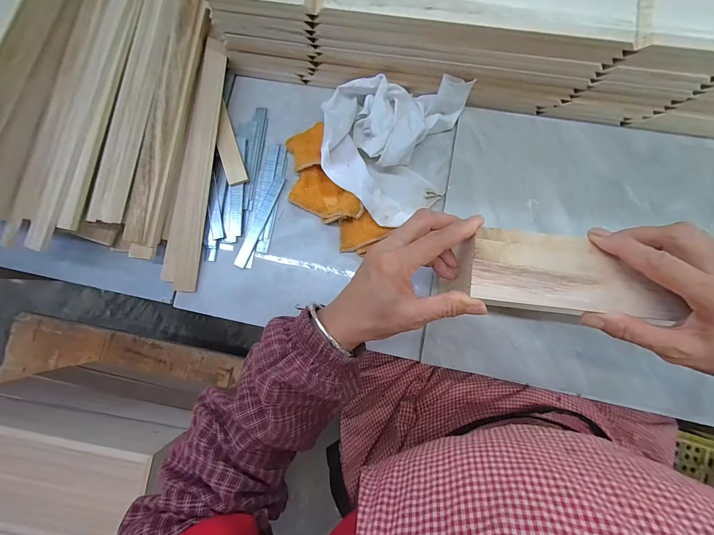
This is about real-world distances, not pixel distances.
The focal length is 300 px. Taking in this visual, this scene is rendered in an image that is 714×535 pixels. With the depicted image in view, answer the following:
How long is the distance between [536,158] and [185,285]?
0.42 meters

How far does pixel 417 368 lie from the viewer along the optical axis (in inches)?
16.01

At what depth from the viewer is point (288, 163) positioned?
359 mm

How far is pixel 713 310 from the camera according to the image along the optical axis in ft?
0.62

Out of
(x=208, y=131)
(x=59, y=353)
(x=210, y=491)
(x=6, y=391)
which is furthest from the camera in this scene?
(x=59, y=353)

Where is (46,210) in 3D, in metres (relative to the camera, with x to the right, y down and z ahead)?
(-0.302, -0.056, 0.292)

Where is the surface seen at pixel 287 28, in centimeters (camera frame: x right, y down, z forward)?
(-6.6, -23.0, 28.8)

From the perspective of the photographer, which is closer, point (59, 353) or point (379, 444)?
point (379, 444)

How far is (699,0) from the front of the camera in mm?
253

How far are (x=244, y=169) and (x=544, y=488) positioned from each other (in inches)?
14.99

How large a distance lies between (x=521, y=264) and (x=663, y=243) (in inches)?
3.71

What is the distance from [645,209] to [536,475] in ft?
1.09

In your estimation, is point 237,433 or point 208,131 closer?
point 237,433

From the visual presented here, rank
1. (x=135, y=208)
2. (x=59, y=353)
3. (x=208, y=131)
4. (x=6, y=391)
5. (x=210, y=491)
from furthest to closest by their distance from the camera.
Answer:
(x=59, y=353) → (x=6, y=391) → (x=208, y=131) → (x=135, y=208) → (x=210, y=491)

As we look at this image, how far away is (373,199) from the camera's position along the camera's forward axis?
0.32 m

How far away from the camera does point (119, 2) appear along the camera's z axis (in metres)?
0.30

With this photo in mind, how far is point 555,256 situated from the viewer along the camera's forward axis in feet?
0.77

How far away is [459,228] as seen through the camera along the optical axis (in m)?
0.23

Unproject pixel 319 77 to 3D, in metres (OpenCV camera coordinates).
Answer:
(-0.043, -0.223, 0.352)

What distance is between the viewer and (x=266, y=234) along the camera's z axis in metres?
0.35

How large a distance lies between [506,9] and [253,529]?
45.9 cm

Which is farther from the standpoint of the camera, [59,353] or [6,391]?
[59,353]

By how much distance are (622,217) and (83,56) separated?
0.60 m
